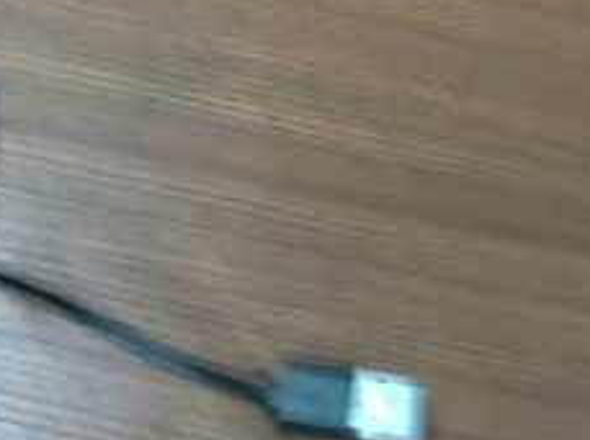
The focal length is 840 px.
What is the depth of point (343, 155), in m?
0.201
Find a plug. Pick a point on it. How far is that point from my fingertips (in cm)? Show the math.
Where the fingertips would meet: pixel (307, 403), depth ≈ 9.5 cm
Plug: pixel (351, 402), depth ≈ 17.1 cm
Forward = object depth - fingertip depth = 17.1 - 9.5 = 7.6 cm
Right of the fingertips ≈ 0.8 cm
Down from the fingertips ≈ 2.7 cm
Total distance = √(forward² + right² + down²) = √(7.6² + 0.8² + 2.7²) = 8.1 cm
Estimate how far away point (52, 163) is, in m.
0.192
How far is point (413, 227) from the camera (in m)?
0.195
